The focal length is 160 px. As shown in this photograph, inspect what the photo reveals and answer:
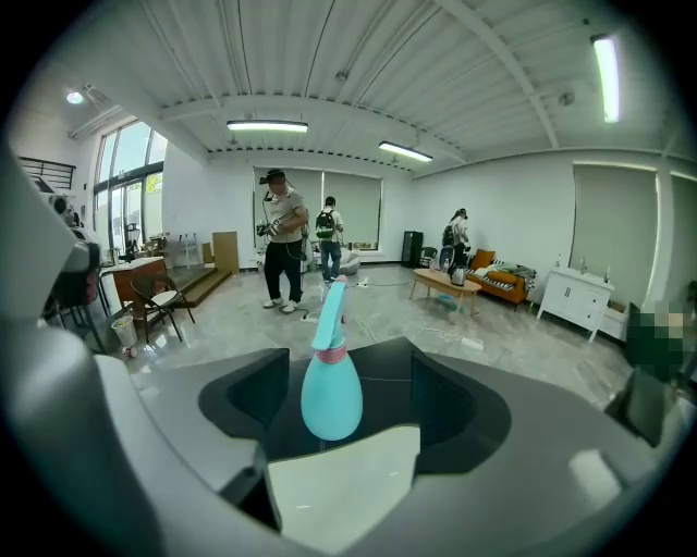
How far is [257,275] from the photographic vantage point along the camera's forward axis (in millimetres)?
3546

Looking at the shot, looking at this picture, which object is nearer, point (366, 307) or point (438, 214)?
point (366, 307)

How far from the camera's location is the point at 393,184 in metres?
4.523

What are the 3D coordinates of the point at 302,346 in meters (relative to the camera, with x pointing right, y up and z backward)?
(-0.421, -0.680, -1.440)

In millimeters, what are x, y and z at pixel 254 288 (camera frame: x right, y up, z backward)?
(-1700, -275, -2780)

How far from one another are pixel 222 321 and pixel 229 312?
0.221 metres

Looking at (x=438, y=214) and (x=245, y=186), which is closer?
(x=245, y=186)

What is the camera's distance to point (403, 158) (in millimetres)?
3659

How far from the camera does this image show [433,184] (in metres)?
3.992

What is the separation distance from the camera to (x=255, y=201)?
3734mm

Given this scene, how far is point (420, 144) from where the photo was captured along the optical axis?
108.41 inches

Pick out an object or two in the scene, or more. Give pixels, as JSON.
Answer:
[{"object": "bottle", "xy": [330, 395]}]

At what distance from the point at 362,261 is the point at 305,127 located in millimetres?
3563

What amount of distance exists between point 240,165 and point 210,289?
3.051 metres

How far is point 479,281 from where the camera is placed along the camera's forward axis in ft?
8.119

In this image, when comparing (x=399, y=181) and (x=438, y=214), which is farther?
(x=399, y=181)

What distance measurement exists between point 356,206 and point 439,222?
2339 millimetres

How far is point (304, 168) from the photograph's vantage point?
3.738m
